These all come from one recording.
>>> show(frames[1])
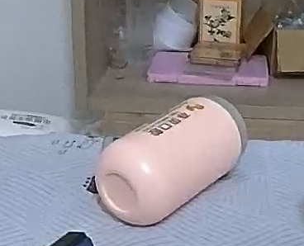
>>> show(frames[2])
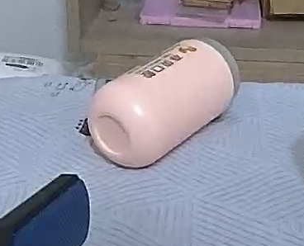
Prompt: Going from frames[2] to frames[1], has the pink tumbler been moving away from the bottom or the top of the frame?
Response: The top

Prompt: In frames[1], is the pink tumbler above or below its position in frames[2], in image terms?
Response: Below

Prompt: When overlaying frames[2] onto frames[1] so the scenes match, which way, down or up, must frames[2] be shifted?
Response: Down

